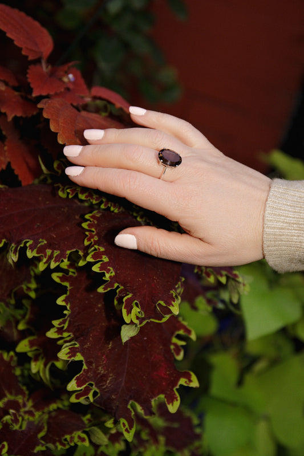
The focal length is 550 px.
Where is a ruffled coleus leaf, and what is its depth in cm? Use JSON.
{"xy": [114, 357], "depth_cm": 43.5}
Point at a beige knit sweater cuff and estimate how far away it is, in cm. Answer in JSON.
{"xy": [284, 226], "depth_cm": 47.5}
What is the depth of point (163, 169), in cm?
45.6
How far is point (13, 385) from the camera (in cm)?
47.8
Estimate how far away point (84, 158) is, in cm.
45.5
